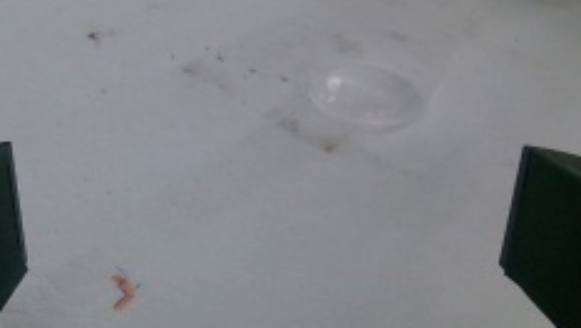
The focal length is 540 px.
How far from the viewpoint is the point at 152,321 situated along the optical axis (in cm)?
13.8

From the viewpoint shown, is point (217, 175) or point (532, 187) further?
point (217, 175)

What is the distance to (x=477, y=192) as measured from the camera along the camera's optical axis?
0.198 m

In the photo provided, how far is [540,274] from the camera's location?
0.098 meters

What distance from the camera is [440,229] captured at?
181 mm

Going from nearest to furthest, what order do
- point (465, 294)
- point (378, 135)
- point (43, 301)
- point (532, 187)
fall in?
point (532, 187) < point (43, 301) < point (465, 294) < point (378, 135)

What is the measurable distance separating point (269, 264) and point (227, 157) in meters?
0.049

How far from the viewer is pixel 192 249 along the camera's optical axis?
0.158 m

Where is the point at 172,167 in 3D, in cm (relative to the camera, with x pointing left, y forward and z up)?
(4.1, 18.3, -0.1)

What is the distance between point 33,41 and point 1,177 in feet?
0.572

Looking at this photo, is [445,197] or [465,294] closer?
[465,294]

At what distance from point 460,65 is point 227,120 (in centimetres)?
12.1

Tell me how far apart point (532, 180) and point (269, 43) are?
0.574 ft

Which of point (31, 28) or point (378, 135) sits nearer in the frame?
point (378, 135)

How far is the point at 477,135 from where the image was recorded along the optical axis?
0.225 m

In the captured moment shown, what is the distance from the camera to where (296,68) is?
0.800ft

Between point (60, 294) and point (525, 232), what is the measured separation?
112 mm

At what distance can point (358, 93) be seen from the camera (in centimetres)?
23.2

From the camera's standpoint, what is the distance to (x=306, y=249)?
0.166 meters

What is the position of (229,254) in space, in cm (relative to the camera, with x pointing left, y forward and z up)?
(1.8, 15.9, -2.7)

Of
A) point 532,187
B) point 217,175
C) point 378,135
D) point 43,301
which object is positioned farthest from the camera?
point 378,135

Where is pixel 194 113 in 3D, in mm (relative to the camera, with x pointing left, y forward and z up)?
(38, 208, 20)
